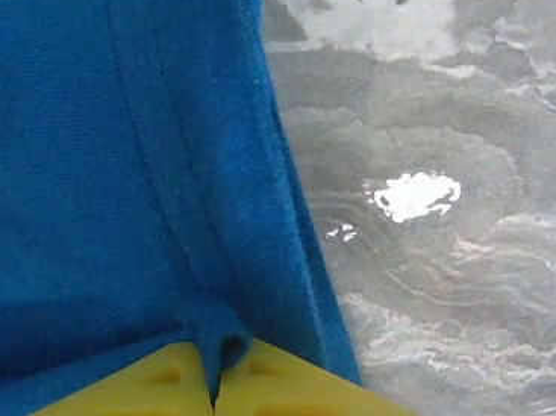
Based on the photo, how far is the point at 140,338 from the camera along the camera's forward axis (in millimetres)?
112

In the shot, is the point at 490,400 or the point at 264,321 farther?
the point at 490,400

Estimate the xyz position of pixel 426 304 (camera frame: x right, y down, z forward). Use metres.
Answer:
(0.028, 0.018, 0.119)

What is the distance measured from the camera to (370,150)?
10.5 centimetres

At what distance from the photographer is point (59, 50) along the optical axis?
0.086 m

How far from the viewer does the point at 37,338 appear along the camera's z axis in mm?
111

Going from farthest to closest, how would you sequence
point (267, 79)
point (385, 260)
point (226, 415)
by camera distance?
1. point (385, 260)
2. point (267, 79)
3. point (226, 415)

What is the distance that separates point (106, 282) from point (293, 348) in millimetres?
35

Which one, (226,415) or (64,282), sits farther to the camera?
(64,282)

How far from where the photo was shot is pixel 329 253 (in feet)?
0.370

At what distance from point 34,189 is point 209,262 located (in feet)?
0.107

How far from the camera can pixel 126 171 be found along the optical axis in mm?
96

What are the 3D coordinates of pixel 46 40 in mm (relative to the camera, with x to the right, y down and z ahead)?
(-36, -26, 85)

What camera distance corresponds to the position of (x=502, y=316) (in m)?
0.122

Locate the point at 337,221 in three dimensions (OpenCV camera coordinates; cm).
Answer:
(1.0, 0.2, 11.0)

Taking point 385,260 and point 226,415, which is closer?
point 226,415

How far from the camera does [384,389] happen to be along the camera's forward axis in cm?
12.7

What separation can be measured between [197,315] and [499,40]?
6.8 centimetres

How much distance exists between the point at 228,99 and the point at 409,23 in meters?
0.032

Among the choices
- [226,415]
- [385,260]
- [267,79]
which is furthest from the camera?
[385,260]

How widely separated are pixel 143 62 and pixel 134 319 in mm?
49

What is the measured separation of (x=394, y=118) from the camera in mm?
102

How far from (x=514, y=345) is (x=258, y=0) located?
8.4 centimetres
